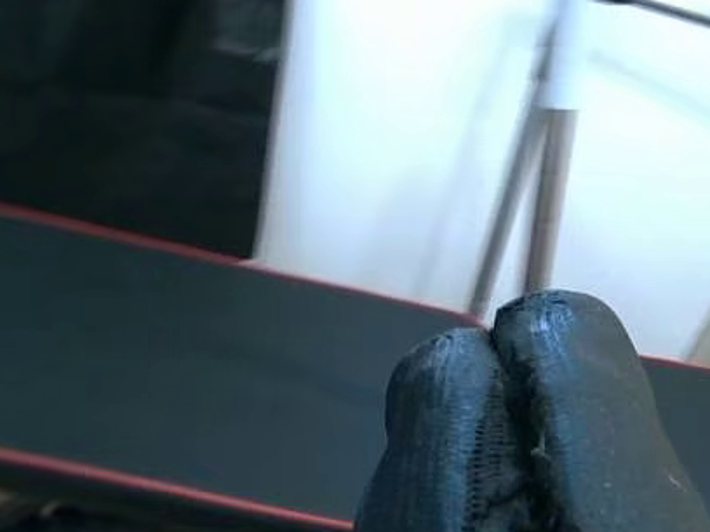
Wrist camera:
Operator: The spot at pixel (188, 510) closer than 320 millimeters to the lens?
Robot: no
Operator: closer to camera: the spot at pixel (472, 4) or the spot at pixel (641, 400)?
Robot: the spot at pixel (641, 400)
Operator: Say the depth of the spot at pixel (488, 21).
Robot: 772 millimeters
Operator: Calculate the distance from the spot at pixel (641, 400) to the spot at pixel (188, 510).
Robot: 442 millimeters
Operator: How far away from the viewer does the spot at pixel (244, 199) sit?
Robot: 817 millimeters
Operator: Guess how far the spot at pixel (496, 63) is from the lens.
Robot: 797 millimeters
